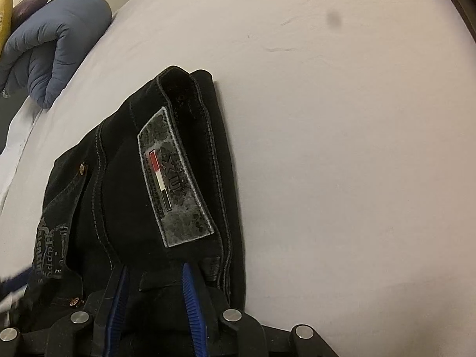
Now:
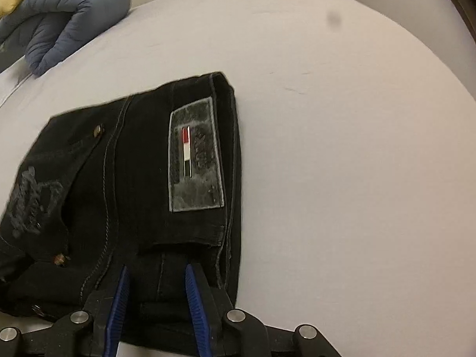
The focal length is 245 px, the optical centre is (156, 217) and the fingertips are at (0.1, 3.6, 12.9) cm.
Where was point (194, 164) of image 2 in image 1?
[170, 194]
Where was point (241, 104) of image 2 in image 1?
[222, 84]
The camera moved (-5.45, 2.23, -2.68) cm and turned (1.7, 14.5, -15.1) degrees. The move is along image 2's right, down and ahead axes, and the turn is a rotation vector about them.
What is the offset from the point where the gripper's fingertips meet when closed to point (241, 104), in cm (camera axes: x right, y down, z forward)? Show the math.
In image 1: (222, 84)
Lens distortion: large, but it has little effect on this depth
Corrected for the turn = (222, 84) rotated by (-1.7, -14.5, 15.1) degrees = (188, 112)
Parallax in x = 188 - 241 = -53 px
Pixels from centre = 188 - 156 = 32 px
Depth = (focal length * move right - pixels from centre * move ahead) / parallax = (245 * (-5.45) - 32 * (-2.68)) / (-53) = (-1335.25 - (-85.76)) / (-53) = -1249.49 / (-53) = 23.6 cm
Right of the camera ~ 9.3 cm
Down from the camera ~ -12.3 cm
From the fingertips = (right, down, depth) - fingertips = (9.3, -12.3, 23.6) - (0.1, 3.6, 12.9) = (9.2, -15.9, 10.7) cm
Between the fingers? no
